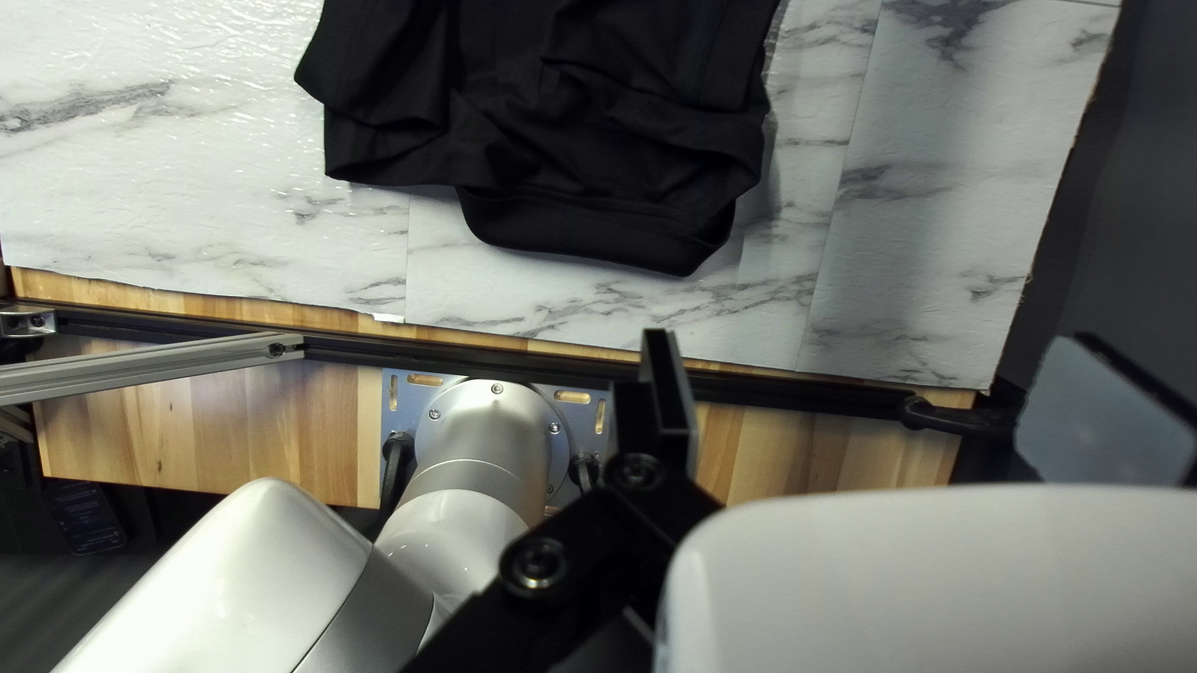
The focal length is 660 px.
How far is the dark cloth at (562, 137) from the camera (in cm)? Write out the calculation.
Real size ≈ 29.4 cm
Endpoints: (325, 137), (762, 137)
Apparent size = 762 - 325 = 437 px
Distance = focal length × real size / apparent size = 660 × 29.4 / 437 = 44.4 cm
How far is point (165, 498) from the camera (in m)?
0.79
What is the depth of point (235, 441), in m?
0.55
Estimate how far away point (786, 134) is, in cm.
46.3
